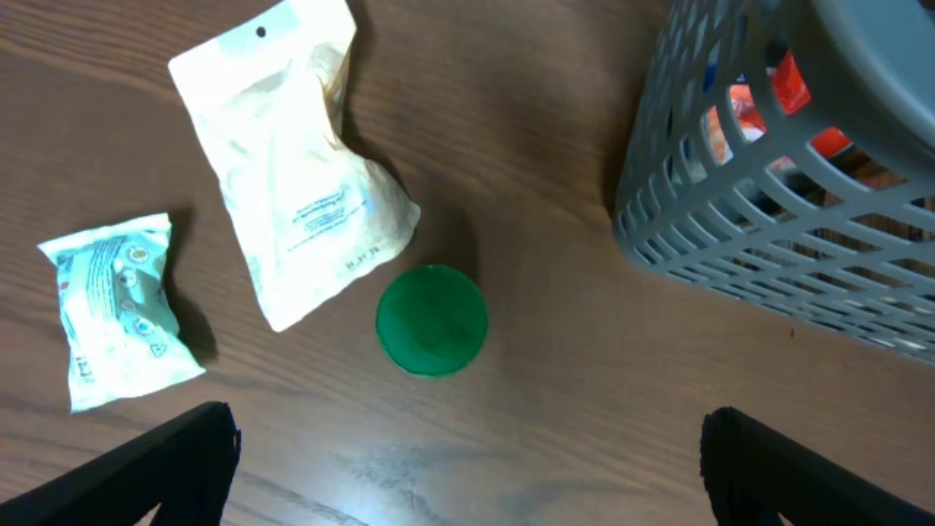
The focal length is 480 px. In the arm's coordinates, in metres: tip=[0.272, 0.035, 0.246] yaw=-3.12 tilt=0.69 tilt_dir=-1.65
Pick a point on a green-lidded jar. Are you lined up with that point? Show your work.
Green-lidded jar: pixel (431, 317)
Going straight down, the gripper lands at: (436, 391)
Gap right in the image ≈ -0.006 m
Gap up in the image ≈ 0.043 m
Image right, in the arm's axes = (cos(yaw), sin(yaw)) = (cos(-3.12), sin(-3.12)) = (-1.000, -0.022)
Image up, in the arm's axes = (-sin(yaw), cos(yaw)) = (0.022, -1.000)
Move = gap right · image right + gap up · image up = -0.006 · (-1.000, -0.022) + 0.043 · (0.022, -1.000) = (0.007, -0.043) m
Target = tip + move = (0.272, 0.035) + (0.007, -0.043) = (0.279, -0.008) m
Length of the move = √(0.007² + (-0.043)²) = 0.044 m
Lined up (within 0.02 m)? 0.044 ≥ 0.02, so no
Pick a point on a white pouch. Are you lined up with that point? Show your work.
White pouch: pixel (292, 174)
Going straight down, the gripper lands at: (436, 391)
Gap right in the image ≈ -0.107 m
Gap up in the image ≈ 0.147 m
Image right, in the arm's axes = (cos(yaw), sin(yaw)) = (cos(-3.12), sin(-3.12)) = (-1.000, -0.022)
Image up, in the arm's axes = (-sin(yaw), cos(yaw)) = (0.022, -1.000)
Move = gap right · image right + gap up · image up = -0.107 · (-1.000, -0.022) + 0.147 · (0.022, -1.000) = (0.110, -0.145) m
Target = tip + move = (0.272, 0.035) + (0.110, -0.145) = (0.382, -0.110) m
Length of the move = √(0.110² + (-0.145)²) = 0.182 m
Lined up (within 0.02 m)? 0.182 ≥ 0.02, so no
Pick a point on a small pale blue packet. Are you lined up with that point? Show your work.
Small pale blue packet: pixel (113, 304)
Going straight down, the gripper lands at: (436, 391)
Gap right in the image ≈ -0.203 m
Gap up in the image ≈ 0.050 m
Image right, in the arm's axes = (cos(yaw), sin(yaw)) = (cos(-3.12), sin(-3.12)) = (-1.000, -0.022)
Image up, in the arm's axes = (-sin(yaw), cos(yaw)) = (0.022, -1.000)
Move = gap right · image right + gap up · image up = -0.203 · (-1.000, -0.022) + 0.050 · (0.022, -1.000) = (0.204, -0.046) m
Target = tip + move = (0.272, 0.035) + (0.204, -0.046) = (0.476, -0.011) m
Length of the move = √(0.204² + (-0.046)²) = 0.209 m
Lined up (within 0.02 m)? 0.209 ≥ 0.02, so no
